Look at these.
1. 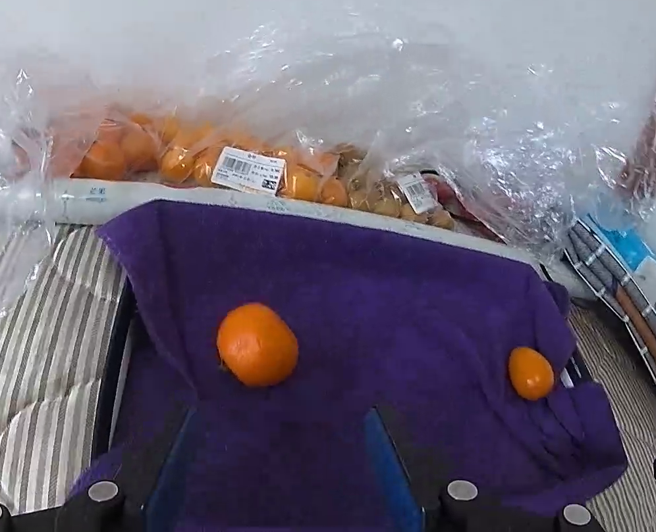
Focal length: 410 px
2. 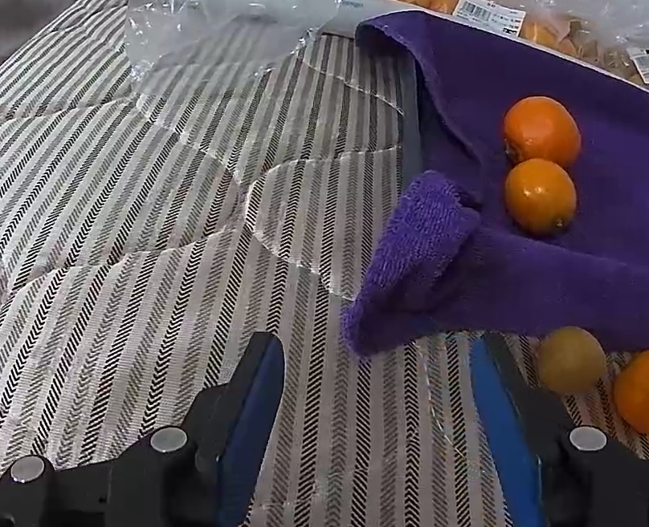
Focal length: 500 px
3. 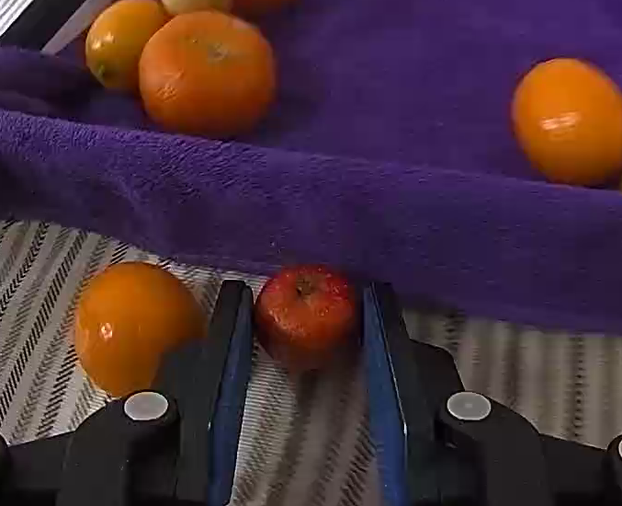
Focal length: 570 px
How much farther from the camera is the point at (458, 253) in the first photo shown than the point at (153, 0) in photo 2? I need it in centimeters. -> 10.1 cm
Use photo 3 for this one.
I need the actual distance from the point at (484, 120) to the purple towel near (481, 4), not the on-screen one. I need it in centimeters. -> 6.0 cm
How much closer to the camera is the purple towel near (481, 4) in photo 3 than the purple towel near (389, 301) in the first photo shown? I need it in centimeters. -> 10.1 cm
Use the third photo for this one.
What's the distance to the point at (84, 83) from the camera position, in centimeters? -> 18.5 cm
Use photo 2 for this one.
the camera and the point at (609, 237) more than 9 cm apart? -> yep
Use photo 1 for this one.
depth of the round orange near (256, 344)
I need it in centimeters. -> 18.9 cm
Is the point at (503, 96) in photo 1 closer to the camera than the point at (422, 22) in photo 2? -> nope
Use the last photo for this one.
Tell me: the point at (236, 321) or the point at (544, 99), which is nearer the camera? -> the point at (236, 321)
